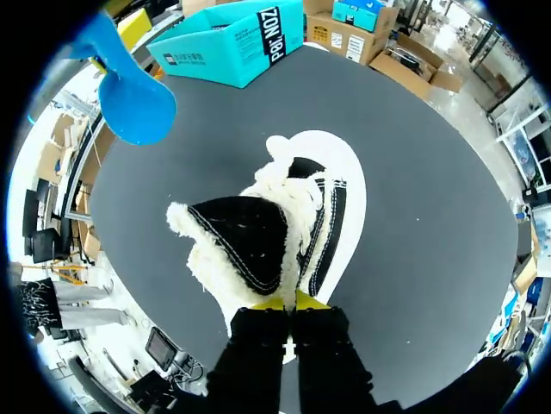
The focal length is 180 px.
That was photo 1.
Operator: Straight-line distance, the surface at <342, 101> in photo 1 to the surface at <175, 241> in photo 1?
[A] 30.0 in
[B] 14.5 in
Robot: B
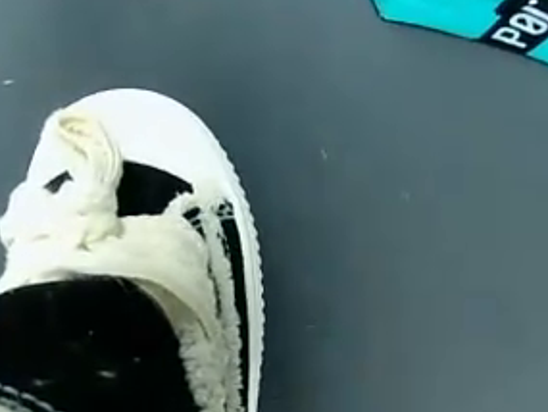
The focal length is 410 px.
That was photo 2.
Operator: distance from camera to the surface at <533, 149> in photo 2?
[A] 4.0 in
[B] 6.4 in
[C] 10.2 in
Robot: C
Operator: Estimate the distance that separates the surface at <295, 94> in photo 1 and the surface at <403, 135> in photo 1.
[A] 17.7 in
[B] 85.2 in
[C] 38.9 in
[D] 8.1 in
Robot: D
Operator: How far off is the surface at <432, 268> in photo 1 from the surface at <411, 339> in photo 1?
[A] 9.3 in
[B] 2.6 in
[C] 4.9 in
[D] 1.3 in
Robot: C
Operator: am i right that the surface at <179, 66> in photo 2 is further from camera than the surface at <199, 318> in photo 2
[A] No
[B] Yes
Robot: B
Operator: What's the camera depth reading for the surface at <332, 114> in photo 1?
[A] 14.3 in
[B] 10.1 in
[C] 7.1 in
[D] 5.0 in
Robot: B
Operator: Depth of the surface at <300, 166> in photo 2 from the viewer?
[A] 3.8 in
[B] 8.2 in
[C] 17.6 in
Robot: B
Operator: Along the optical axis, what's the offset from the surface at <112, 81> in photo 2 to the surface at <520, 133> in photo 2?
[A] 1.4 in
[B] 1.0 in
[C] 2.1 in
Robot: C
